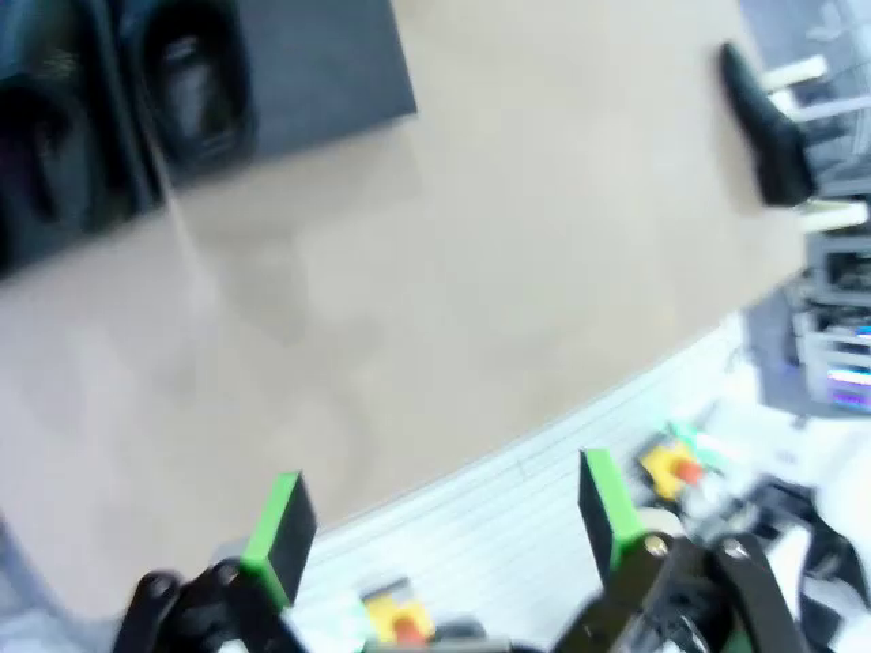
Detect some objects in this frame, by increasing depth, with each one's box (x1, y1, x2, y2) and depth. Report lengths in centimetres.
- black shoe: [120, 0, 254, 171]; 29.9 cm
- black shoe: [720, 44, 817, 207]; 57.2 cm
- yellow plastic part: [363, 590, 436, 643]; 59.2 cm
- yellow plastic part: [641, 442, 695, 501]; 72.5 cm

